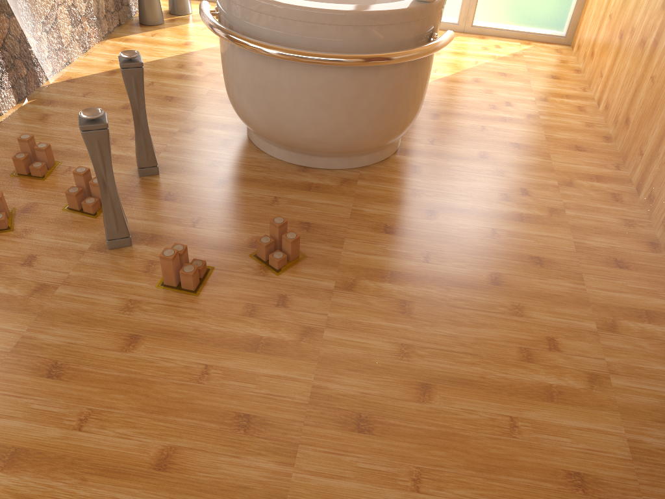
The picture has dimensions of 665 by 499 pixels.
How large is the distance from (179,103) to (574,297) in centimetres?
196

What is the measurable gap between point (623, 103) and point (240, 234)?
6.37 feet

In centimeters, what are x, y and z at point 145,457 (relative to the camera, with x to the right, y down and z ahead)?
(-45, 50, 137)

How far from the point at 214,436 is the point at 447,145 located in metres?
1.73

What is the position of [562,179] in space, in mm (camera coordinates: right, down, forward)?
(984, -299, 2468)

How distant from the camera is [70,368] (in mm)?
1552

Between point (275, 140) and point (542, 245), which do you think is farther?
point (275, 140)

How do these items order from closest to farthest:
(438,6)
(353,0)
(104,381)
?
(104,381) → (438,6) → (353,0)

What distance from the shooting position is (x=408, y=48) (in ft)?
6.40

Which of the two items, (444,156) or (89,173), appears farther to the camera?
(444,156)

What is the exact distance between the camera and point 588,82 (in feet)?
10.8

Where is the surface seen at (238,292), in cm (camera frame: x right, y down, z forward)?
(-30, 14, 182)

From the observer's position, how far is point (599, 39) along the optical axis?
3202 mm

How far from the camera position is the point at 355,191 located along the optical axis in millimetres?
2290

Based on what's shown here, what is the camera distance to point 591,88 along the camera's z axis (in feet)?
10.5

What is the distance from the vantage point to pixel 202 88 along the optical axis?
2.91m

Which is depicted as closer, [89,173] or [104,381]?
[104,381]

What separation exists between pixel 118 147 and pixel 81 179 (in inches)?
16.0

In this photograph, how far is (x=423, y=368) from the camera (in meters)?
1.63

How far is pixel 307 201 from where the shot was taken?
2.22 metres

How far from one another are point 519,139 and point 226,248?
5.05ft

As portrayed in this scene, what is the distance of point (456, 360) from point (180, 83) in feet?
6.76

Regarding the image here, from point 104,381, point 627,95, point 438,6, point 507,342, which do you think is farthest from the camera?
point 627,95
